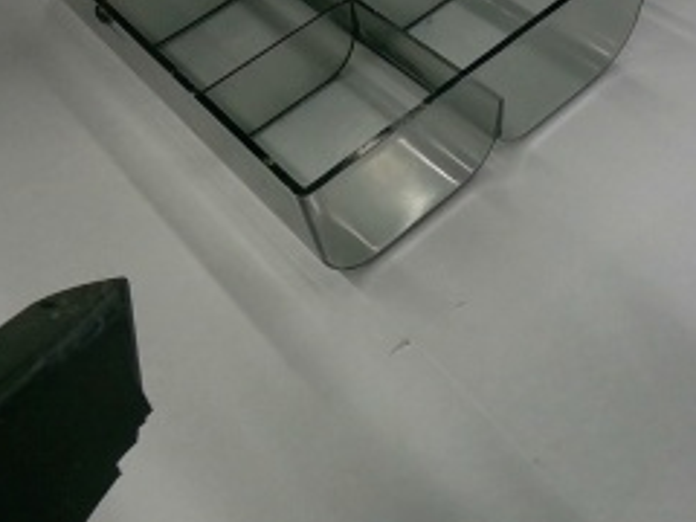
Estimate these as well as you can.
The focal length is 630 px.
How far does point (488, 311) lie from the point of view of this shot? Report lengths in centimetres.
16.0 centimetres.
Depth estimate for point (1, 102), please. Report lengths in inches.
8.9 inches.
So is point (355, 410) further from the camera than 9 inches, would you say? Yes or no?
No.
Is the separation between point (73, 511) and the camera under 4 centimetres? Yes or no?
No.
